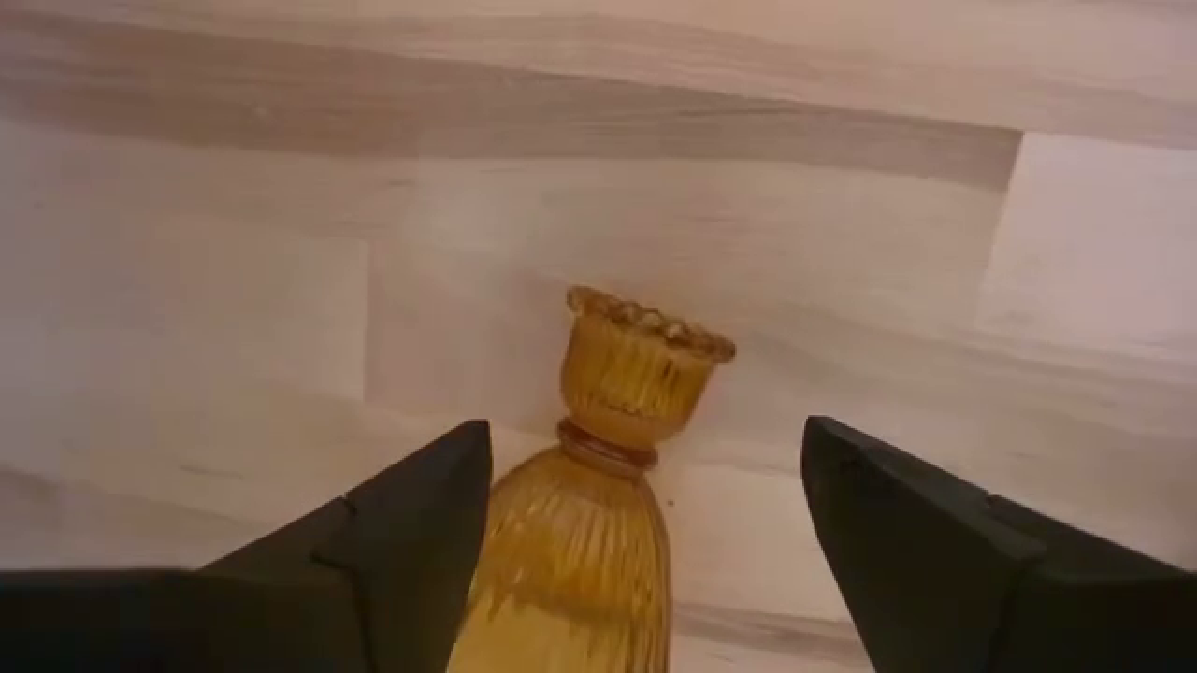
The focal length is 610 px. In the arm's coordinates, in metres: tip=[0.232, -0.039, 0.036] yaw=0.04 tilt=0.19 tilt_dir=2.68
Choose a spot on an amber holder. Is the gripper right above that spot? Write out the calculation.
Amber holder: at (599, 488)
Going straight down, the gripper lands at: (661, 393)
Error right in the picture ≈ -0.013 m
Error up in the picture ≈ -0.022 m
Picture right, in the arm's axes = (cos(yaw), sin(yaw)) = (cos(0.04), sin(0.04)) = (0.999, 0.040)
Picture up, in the arm's axes = (-sin(yaw), cos(yaw)) = (-0.040, 0.999)
Move = error right × picture right + error up × picture up = -0.013 × (0.999, 0.040) + (-0.022) × (-0.040, 0.999) = (-0.012, -0.022) m
Target = tip + move = (0.232, -0.039) + (-0.012, -0.022) = (0.220, -0.061) m
Distance to move = √((-0.012)² + (-0.022)²) = 0.025 m
Lined up (within 0.02 m)? 0.025 ≥ 0.02, so no
